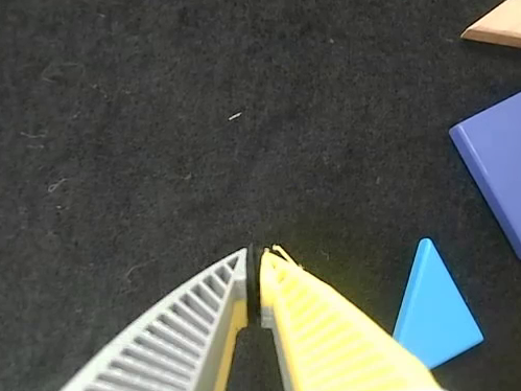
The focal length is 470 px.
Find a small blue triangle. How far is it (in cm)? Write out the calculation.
Location: (434, 307)
Edges: (395, 321), (457, 288)
Size in the image = √((457 - 395)² + (321 - 288)²) = 70 px
Physical size ≈ 2.1 cm
Distance = focal length × physical size / size in the image = 470 × 2.1 / 70 = 14.1 cm
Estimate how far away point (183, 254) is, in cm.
15.2
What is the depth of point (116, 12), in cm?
16.2
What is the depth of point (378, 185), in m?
0.16
